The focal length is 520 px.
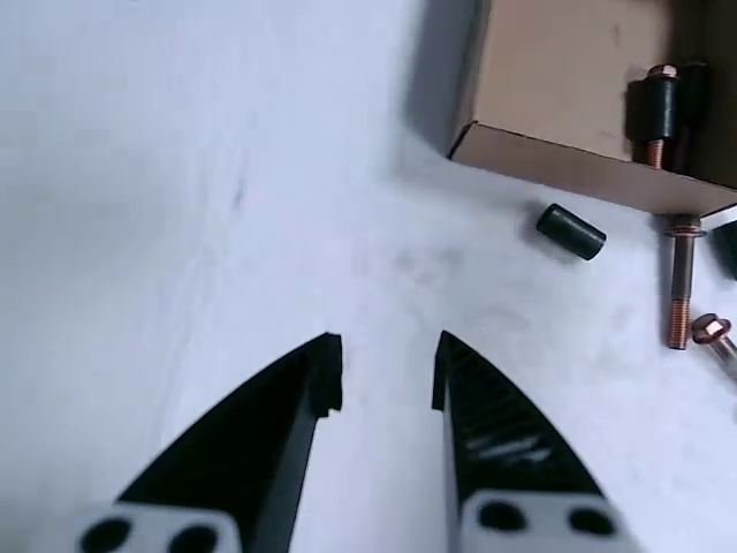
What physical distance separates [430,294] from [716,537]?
200 millimetres

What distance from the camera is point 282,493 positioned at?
91 millimetres

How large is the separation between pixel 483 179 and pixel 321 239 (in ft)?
0.33

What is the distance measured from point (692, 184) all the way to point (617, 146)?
0.06 meters

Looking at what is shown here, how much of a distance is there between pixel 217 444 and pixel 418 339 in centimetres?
19.5

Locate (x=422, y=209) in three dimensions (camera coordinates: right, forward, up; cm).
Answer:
(3.0, 29.5, 3.8)

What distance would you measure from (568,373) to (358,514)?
0.439 feet

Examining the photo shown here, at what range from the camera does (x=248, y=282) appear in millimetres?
280

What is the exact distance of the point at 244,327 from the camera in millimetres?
276

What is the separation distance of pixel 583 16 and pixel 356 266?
212 mm

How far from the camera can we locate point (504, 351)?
0.28m

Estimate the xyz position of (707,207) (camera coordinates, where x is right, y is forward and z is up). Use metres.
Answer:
(0.184, 0.282, 0.037)

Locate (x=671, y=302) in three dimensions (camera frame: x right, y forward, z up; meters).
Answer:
(0.171, 0.294, -0.015)

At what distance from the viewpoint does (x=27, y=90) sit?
0.954 ft

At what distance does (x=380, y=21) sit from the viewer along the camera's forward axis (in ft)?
1.03

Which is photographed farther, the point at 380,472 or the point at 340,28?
the point at 340,28

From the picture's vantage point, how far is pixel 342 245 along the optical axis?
288 millimetres

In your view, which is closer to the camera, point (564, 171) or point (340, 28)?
point (564, 171)

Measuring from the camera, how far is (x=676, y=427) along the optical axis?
28.4cm

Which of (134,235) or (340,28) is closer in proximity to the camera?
(134,235)

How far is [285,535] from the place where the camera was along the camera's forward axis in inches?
3.64
